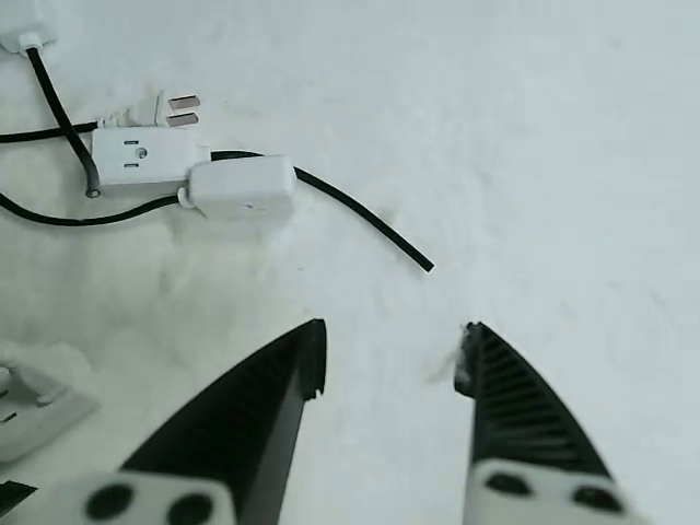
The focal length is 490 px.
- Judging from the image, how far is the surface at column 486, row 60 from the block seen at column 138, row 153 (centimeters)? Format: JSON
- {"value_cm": 18.7}
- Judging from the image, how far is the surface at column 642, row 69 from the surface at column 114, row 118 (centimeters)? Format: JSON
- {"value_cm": 28.4}
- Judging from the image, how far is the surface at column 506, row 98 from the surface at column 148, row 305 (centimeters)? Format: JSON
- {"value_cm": 21.3}
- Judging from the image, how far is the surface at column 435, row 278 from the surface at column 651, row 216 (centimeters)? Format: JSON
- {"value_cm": 12.0}
